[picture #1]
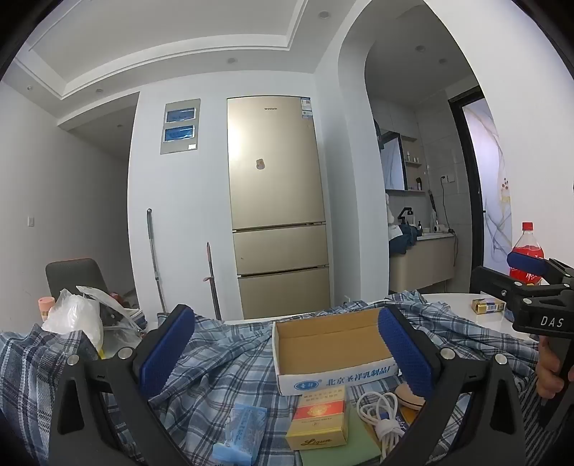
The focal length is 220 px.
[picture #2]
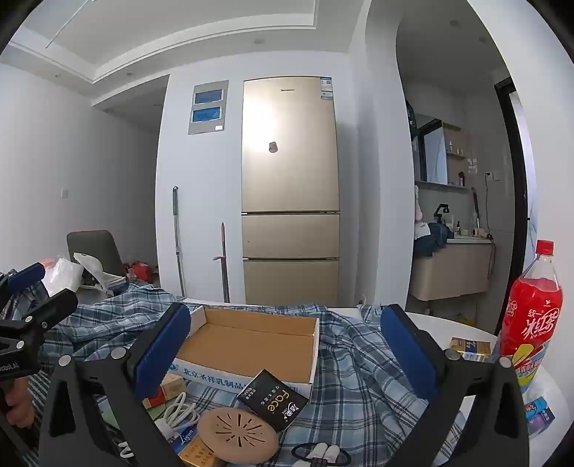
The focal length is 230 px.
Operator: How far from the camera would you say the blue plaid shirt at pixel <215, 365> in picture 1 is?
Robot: 30.2 centimeters.
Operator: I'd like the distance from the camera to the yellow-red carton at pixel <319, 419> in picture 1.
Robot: 16.5 centimeters.
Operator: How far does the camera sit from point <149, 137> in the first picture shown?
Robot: 146.7 centimeters.
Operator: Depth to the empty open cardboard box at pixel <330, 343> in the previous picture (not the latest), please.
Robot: 38.4 centimeters.
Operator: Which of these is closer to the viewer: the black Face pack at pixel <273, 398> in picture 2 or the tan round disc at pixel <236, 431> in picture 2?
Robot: The tan round disc.
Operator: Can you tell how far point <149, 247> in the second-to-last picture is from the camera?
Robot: 152.8 centimeters.
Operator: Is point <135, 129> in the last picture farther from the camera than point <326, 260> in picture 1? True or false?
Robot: True.
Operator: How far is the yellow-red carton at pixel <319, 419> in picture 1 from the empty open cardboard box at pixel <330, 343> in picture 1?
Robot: 22.5 centimeters.
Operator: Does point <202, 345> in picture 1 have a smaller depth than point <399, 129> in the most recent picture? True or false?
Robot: True.
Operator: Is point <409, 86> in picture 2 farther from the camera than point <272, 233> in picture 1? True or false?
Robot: True.
